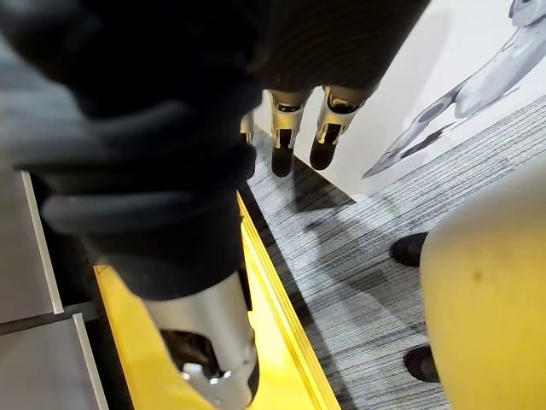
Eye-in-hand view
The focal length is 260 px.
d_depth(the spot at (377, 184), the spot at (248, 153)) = 17 inches.
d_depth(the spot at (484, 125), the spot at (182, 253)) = 15 inches.
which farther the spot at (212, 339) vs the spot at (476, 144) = The spot at (476, 144).
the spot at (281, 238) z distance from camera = 26 inches.
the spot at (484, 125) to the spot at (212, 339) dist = 22 inches.
